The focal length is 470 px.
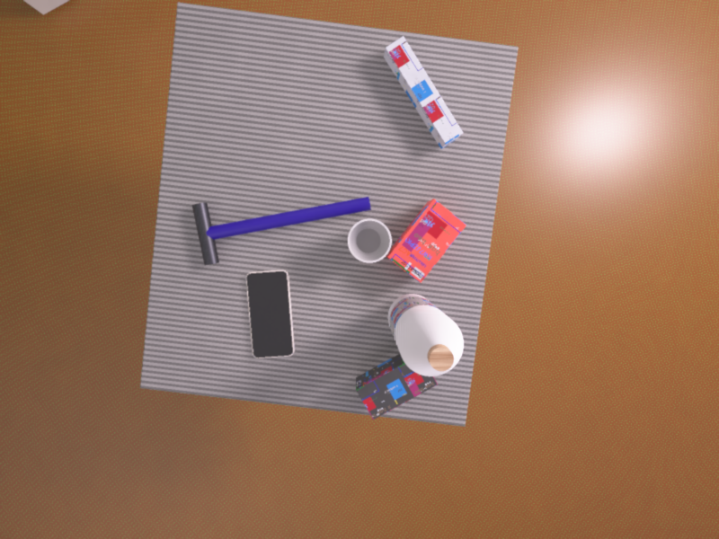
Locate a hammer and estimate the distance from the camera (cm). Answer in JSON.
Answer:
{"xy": [265, 222], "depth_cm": 83.9}

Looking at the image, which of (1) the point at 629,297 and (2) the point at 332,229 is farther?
(1) the point at 629,297

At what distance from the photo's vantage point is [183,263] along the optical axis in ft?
2.847

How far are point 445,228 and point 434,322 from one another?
224mm

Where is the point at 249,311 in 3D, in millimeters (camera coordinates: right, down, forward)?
(-203, 77, 866)

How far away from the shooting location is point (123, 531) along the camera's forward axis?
60.07 inches

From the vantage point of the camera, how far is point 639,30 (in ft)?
4.723

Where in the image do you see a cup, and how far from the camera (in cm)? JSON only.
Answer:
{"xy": [369, 241], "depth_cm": 86.3}

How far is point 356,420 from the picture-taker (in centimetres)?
150.8

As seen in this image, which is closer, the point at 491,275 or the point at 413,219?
the point at 413,219

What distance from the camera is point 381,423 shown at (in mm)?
1510

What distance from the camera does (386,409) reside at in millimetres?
813

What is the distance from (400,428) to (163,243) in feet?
3.235

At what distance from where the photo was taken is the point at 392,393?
81.1 cm

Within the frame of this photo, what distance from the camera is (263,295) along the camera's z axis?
2.835 feet

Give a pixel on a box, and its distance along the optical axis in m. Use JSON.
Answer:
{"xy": [425, 240], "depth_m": 0.796}

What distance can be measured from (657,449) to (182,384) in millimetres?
1489

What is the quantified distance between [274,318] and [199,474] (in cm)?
93.7

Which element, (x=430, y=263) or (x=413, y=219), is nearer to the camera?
(x=430, y=263)

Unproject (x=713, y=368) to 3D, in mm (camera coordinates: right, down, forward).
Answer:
(1131, 318, 1506)
